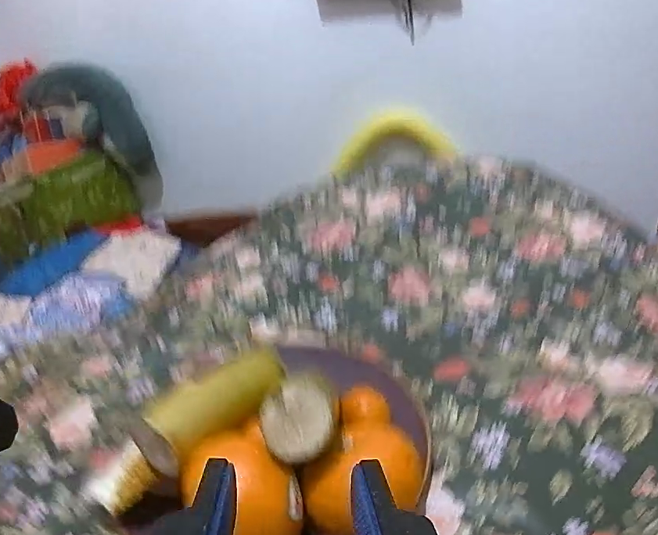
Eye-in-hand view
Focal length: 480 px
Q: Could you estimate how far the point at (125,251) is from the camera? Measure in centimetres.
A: around 102.9 centimetres
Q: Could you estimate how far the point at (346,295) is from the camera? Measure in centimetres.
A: around 49.4 centimetres
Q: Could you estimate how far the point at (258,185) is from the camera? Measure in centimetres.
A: around 168.1 centimetres
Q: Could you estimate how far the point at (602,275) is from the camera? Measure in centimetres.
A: around 46.5 centimetres
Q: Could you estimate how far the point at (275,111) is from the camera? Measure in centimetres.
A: around 153.4 centimetres
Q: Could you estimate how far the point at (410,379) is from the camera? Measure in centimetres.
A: around 34.2 centimetres
